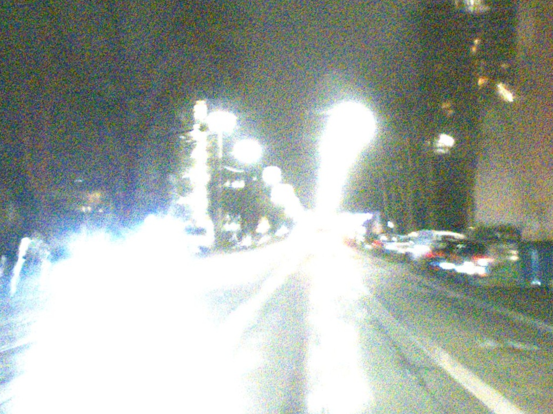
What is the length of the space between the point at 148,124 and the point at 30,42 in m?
11.1

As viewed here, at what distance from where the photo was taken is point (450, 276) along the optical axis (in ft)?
105

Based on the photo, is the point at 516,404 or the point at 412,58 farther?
the point at 412,58

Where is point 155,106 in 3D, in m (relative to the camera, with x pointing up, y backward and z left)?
(4.38, -40.10, 5.54)

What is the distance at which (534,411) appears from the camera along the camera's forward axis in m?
7.43

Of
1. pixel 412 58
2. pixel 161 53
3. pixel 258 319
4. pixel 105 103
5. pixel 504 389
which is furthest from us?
pixel 412 58

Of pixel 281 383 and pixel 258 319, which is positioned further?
pixel 258 319

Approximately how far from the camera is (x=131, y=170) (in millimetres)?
41842

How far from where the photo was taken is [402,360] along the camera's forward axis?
10.4m

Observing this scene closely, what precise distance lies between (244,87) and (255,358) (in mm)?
36110

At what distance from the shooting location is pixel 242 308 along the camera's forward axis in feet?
58.5

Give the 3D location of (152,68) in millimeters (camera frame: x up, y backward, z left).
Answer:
(6484, -42841, 6039)

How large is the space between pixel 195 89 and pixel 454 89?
42.2 feet

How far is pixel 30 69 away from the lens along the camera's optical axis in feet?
94.3

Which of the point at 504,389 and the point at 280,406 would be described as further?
the point at 504,389

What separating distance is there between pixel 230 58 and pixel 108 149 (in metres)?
8.55

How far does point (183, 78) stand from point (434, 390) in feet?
108

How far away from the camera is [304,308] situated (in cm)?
1771

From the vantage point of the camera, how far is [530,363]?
10280 millimetres

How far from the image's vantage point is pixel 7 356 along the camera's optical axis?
34.5 ft

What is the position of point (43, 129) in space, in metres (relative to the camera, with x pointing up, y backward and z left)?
(2.48, -29.67, 7.85)

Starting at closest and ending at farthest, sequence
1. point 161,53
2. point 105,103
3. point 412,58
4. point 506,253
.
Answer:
1. point 506,253
2. point 161,53
3. point 105,103
4. point 412,58

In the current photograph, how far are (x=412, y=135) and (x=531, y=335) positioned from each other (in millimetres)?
25283
